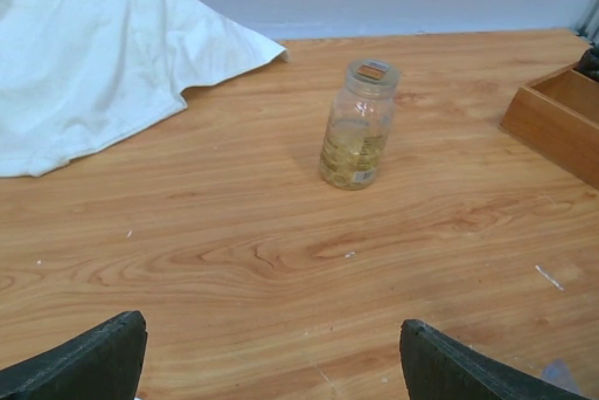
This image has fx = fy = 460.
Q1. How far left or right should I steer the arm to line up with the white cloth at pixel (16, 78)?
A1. Left by 22.5 centimetres

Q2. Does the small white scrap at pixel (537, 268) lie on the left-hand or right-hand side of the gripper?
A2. Right

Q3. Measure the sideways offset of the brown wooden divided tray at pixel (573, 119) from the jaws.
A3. Right by 27.8 centimetres

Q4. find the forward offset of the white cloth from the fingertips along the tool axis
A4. ~29.3 centimetres

